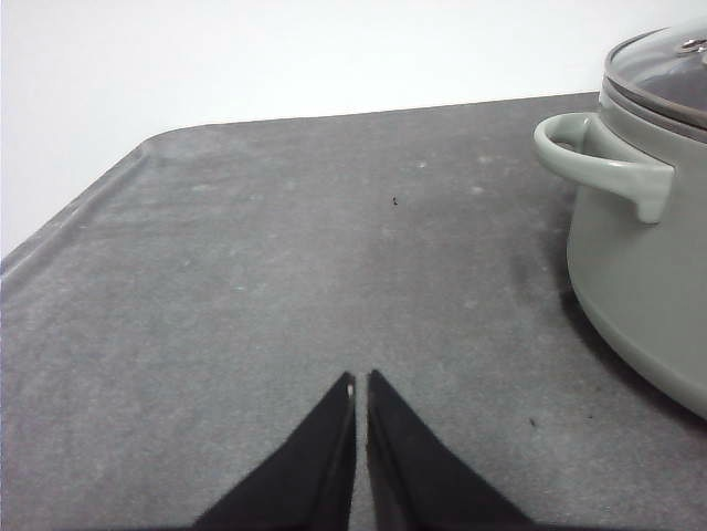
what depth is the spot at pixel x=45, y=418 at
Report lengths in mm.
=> Its depth is about 285 millimeters.
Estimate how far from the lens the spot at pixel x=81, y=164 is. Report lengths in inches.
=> That's 30.4 inches.
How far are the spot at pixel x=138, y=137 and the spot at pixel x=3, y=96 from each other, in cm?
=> Approximately 19.3 centimeters.
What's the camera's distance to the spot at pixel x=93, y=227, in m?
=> It's roughly 0.488 meters from the lens.
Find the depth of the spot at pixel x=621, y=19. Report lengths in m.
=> Maybe 0.646 meters.
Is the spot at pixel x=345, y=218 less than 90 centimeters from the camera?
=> yep
